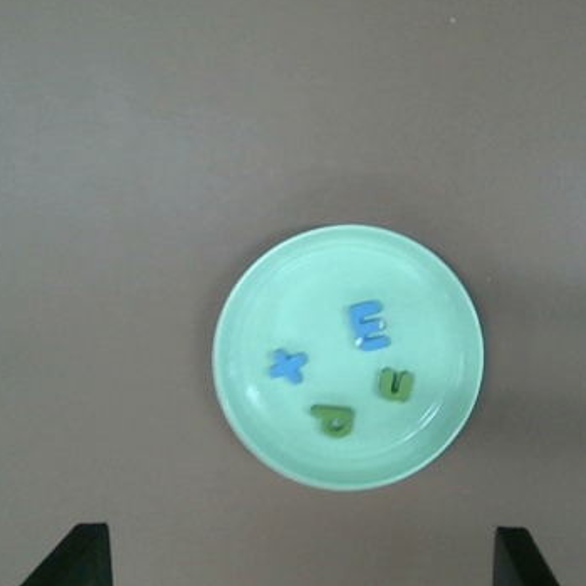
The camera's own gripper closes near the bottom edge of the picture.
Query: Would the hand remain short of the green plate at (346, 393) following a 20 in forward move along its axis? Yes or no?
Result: No.
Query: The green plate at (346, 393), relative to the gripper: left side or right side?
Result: Right.
